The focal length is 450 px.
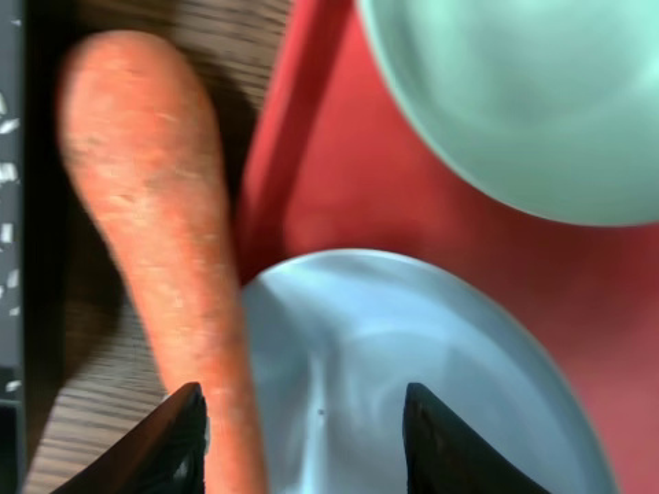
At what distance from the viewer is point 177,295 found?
111 millimetres

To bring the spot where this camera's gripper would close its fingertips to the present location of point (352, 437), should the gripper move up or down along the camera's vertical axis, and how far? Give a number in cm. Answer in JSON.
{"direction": "down", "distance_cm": 3.4}

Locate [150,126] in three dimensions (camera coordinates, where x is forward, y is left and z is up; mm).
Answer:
(104, 43, 29)

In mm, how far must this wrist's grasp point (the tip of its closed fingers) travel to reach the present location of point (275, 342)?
50

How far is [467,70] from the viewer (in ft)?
0.423

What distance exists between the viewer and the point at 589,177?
11.8 centimetres

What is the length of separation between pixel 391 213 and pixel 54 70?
4.09 inches

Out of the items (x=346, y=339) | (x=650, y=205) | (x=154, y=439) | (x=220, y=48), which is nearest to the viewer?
(x=154, y=439)

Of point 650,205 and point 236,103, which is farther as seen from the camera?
point 236,103

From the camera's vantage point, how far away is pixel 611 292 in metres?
0.170

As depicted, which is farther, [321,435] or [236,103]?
[321,435]

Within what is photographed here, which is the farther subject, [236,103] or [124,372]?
[124,372]

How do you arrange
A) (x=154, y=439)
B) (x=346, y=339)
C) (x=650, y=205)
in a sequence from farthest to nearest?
(x=346, y=339), (x=650, y=205), (x=154, y=439)

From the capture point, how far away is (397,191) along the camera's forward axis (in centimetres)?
14.6

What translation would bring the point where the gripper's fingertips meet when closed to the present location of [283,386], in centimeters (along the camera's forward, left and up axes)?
(5.6, 1.0, -1.3)

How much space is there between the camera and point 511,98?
133mm

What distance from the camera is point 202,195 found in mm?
111

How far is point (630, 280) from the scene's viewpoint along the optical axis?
0.169m

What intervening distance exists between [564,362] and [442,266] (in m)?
0.070

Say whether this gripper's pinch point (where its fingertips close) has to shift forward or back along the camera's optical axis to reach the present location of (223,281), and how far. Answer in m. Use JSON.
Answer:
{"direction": "forward", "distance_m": 0.021}

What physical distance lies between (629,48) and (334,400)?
5.58 inches

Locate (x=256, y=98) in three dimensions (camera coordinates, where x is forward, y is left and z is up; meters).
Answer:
(0.131, 0.022, 0.044)

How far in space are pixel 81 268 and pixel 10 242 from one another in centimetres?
2.3

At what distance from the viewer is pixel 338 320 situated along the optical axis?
145mm

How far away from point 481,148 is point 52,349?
5.88 inches

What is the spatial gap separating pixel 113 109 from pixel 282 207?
0.058 m

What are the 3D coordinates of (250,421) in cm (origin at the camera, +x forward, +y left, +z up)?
(12.3, 2.2, -4.9)
